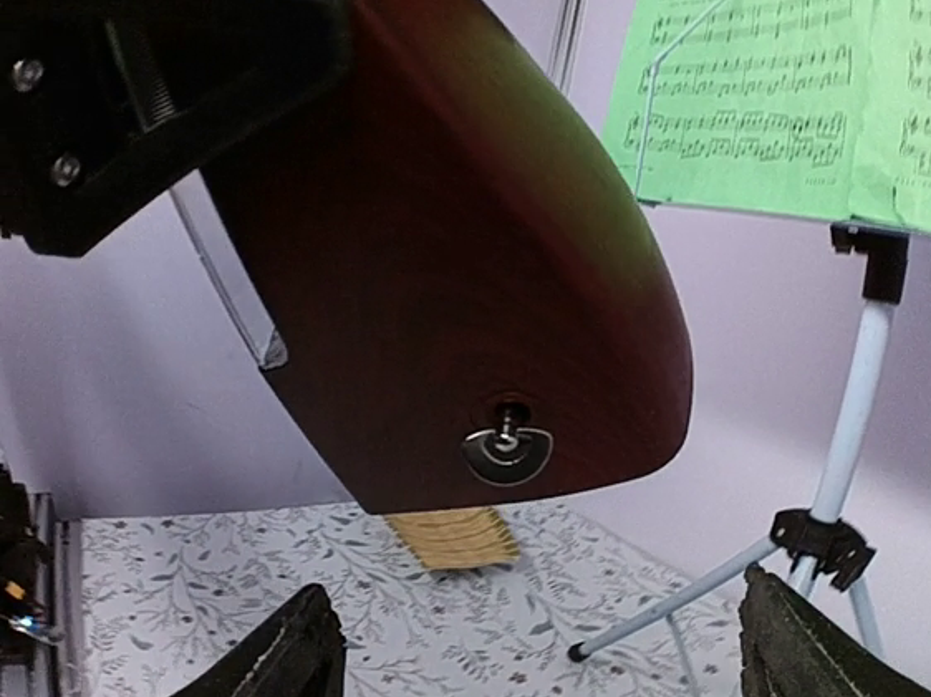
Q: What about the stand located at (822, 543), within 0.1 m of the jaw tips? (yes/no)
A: no
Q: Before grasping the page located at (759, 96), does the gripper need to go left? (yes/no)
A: no
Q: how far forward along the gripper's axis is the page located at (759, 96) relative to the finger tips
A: 11.0 in in the pointing direction.
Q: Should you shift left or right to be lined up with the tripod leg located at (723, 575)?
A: Right, I think.
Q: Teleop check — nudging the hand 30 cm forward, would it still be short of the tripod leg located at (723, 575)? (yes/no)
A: no
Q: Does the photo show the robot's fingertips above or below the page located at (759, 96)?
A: In the photo, the robot's fingertips are below the page located at (759, 96).
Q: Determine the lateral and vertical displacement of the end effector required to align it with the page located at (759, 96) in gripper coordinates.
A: The sideways and vertical offset from the gripper's axis to the page located at (759, 96) is 5.5 in right and 3.2 in up.
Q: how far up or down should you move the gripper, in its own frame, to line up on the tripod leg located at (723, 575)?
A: The gripper should go 8.9 in down.
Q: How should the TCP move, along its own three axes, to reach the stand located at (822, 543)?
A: It's 6.5 in right, 5.7 in down and 5.3 in forward.
